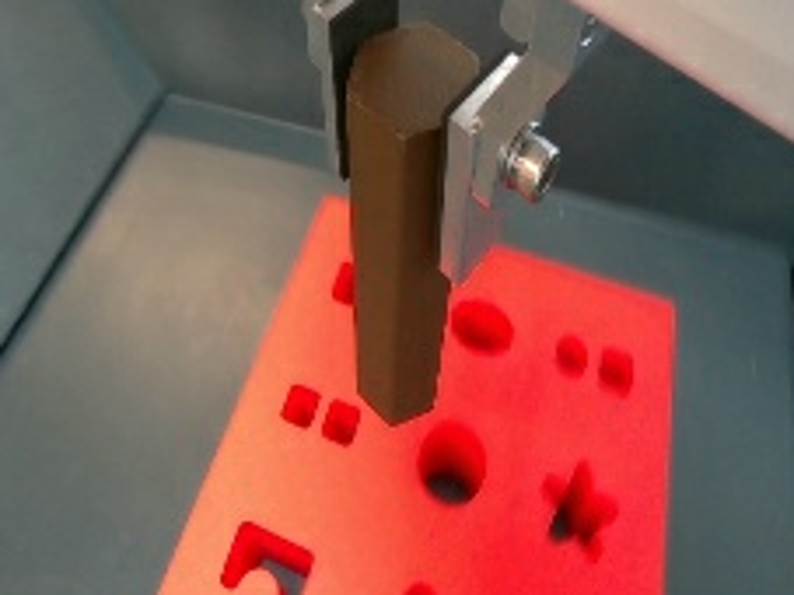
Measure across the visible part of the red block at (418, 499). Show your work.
Actual size ≈ 22.9 cm
Edge pixels: (224, 443), (664, 571)
Size in pixels = √((664 - 224)² + (571 - 443)²) = 458 px
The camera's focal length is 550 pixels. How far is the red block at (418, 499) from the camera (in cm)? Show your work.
Distance from the camera = focal length × actual size / size in pixels = 550 × 22.9 / 458 = 27.5 cm
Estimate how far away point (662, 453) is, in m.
0.288
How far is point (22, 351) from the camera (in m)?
0.390
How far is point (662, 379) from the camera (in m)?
0.306
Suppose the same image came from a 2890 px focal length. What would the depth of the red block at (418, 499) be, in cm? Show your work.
Distance from the camera = focal length × actual size / size in pixels = 2890 × 22.9 / 458 = 144.5 cm
